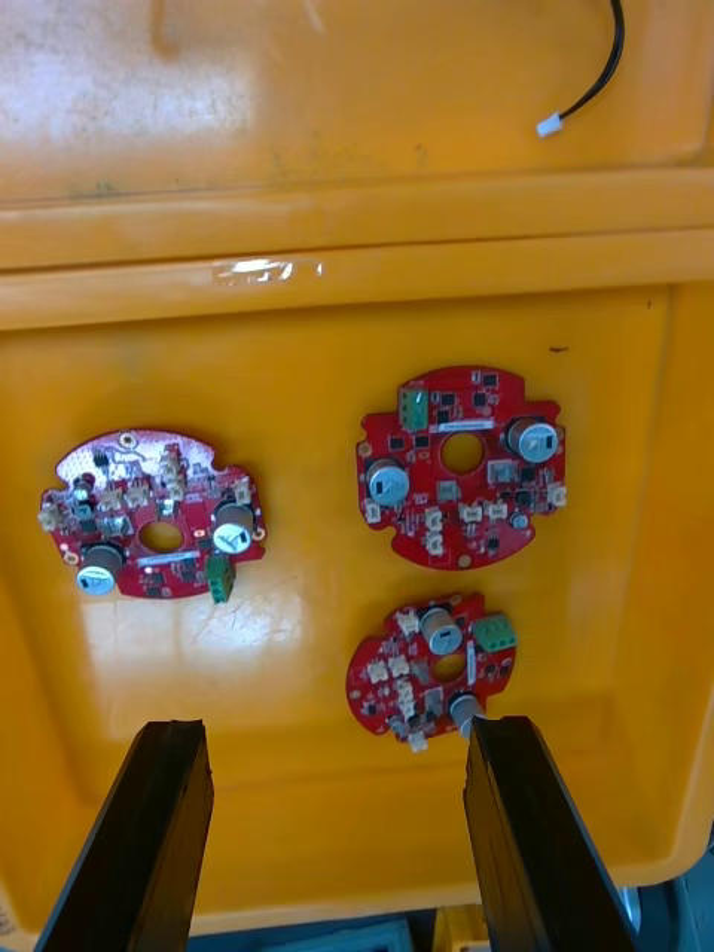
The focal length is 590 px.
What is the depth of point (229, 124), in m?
0.207
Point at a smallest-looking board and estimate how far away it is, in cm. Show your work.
Pixel: (430, 668)
Edge pixels: (373, 734), (484, 606)
Span in pixels = √((484 − 373)² + (734 − 606)²) = 169 px
Physical span ≈ 9.1 cm
Distance = focal length × physical span ÷ span in pixels = 590 × 9.1 ÷ 169 = 31.8 cm
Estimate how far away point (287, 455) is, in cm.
25.5
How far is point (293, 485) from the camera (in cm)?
26.1
